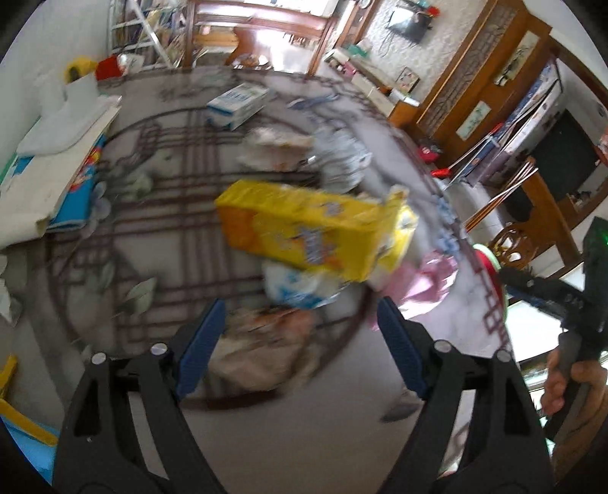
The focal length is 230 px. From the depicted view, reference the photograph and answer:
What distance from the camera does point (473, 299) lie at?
11.69 inches

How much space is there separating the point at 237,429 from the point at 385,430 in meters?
0.146

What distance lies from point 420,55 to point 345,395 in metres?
3.278

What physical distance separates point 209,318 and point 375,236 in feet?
0.380

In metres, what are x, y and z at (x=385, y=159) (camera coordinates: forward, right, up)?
(0.408, 0.157, 0.149)

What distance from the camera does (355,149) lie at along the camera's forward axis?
233 millimetres

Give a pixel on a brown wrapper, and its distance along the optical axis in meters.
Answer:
(262, 353), 0.129 meters

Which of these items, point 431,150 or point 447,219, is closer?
point 447,219

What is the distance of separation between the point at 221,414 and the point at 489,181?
12.337ft

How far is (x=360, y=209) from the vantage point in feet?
0.547

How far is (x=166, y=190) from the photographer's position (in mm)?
236

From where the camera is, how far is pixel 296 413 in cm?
16.3

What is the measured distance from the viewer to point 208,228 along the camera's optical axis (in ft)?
0.755

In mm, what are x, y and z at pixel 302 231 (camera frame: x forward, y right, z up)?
(174, 0, 5)

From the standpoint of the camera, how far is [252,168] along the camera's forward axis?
29.2 centimetres

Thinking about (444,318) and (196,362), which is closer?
(196,362)

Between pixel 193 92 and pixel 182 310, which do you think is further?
pixel 193 92

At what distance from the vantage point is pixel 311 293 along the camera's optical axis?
0.193 m
